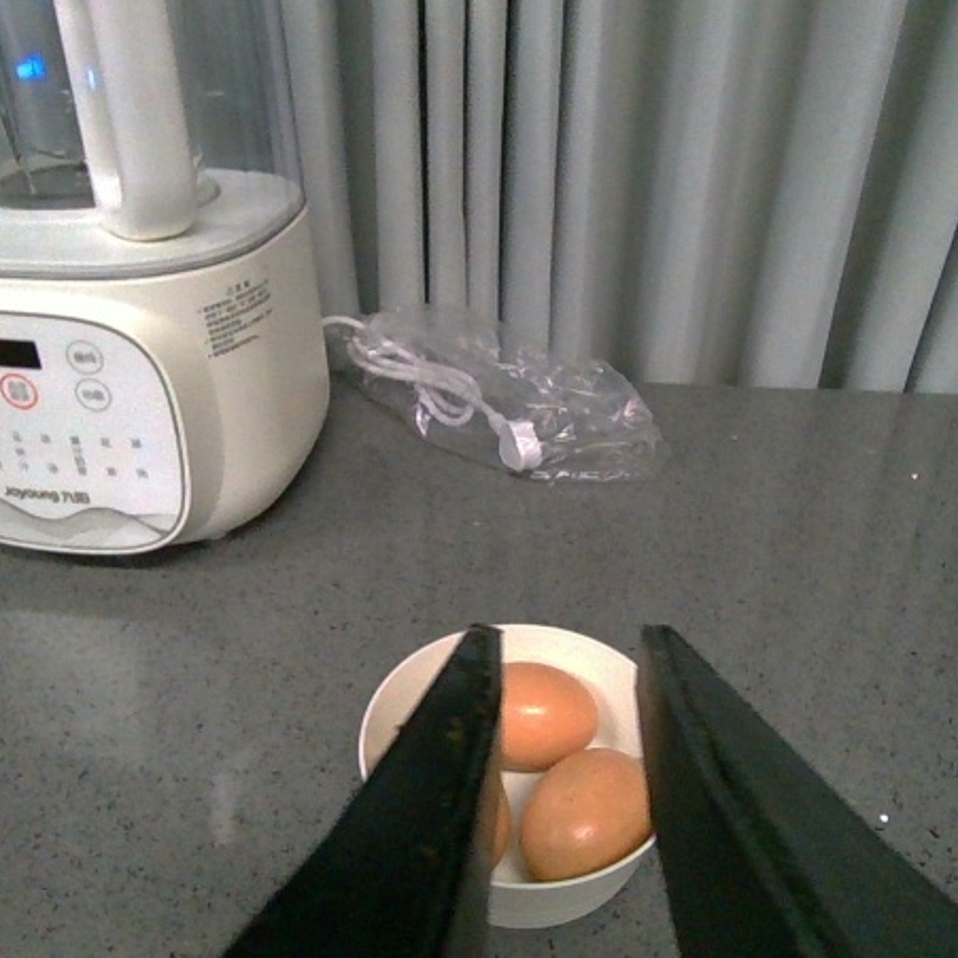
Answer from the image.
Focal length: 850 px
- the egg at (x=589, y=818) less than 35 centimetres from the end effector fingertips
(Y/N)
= Y
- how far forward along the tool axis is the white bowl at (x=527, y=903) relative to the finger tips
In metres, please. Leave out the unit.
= 0.087
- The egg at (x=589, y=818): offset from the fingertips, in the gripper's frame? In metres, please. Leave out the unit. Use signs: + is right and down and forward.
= [0.027, 0.174, 0.107]
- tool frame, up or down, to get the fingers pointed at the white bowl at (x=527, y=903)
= down
